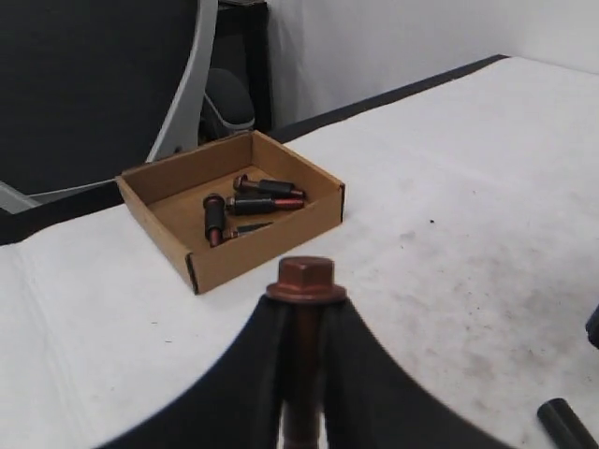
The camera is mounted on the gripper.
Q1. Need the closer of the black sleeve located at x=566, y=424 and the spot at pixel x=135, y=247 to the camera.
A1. the black sleeve located at x=566, y=424

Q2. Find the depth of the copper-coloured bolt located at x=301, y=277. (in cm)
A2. 11.3 centimetres

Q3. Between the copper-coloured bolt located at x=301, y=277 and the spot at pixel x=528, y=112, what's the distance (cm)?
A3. 57.6 centimetres

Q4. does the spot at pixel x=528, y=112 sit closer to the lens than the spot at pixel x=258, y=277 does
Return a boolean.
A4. false

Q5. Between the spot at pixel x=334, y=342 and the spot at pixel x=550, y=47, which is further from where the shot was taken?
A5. the spot at pixel x=550, y=47

